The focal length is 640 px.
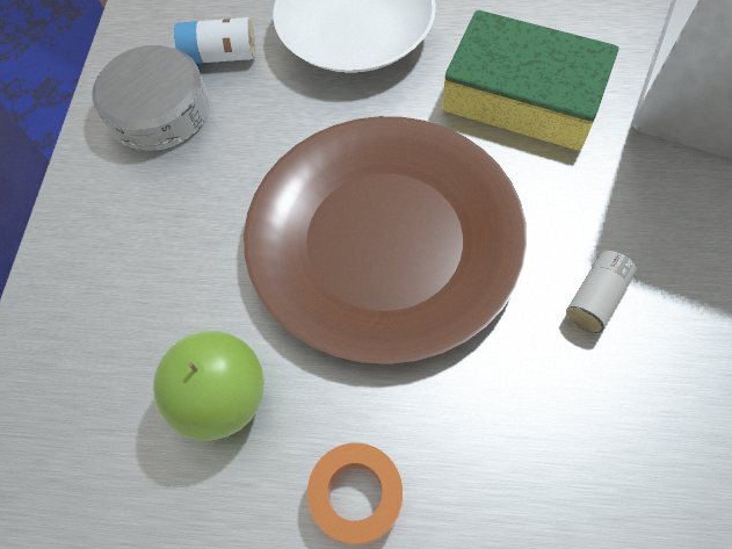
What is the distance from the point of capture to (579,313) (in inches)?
16.19

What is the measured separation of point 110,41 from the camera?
56.2cm

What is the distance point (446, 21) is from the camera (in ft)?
1.82

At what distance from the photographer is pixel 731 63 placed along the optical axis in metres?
0.39

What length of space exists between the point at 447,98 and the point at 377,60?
76 mm

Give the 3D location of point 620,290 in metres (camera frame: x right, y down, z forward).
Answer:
(0.164, 0.010, 0.413)

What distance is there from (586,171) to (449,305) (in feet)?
0.52

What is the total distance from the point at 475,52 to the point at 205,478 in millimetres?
357

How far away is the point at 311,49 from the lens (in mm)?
537

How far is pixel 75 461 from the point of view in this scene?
40.2 centimetres

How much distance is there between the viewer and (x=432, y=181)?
18.73 inches

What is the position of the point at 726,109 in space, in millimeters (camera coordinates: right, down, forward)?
(242, -111, 430)

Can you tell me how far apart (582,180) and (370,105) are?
0.580ft

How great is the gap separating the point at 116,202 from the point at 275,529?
0.890 feet

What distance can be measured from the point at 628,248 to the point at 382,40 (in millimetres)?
266

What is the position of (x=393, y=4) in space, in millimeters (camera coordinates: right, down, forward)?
(24, -236, 556)

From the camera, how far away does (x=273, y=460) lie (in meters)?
0.40

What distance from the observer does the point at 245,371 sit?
1.216 ft
